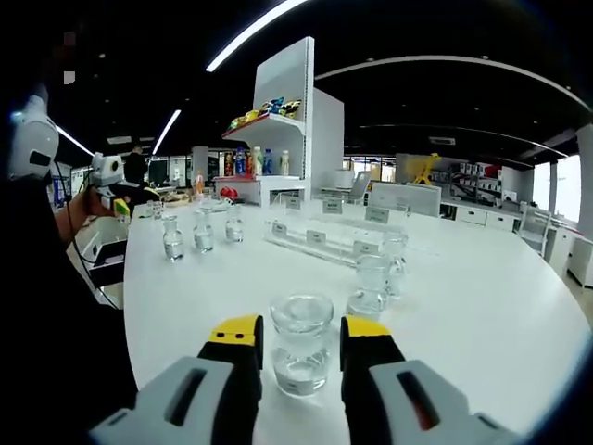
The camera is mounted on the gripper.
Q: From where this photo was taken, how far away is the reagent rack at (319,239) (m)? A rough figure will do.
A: 0.41 metres
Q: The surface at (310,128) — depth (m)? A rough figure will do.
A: 1.21 metres
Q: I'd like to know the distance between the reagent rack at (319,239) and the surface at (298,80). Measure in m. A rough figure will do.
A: 1.29 metres
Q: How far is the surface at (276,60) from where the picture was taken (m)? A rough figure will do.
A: 1.26 metres
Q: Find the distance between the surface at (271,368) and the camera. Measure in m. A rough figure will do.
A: 0.14 metres
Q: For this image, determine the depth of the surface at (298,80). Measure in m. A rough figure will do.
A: 1.14 metres
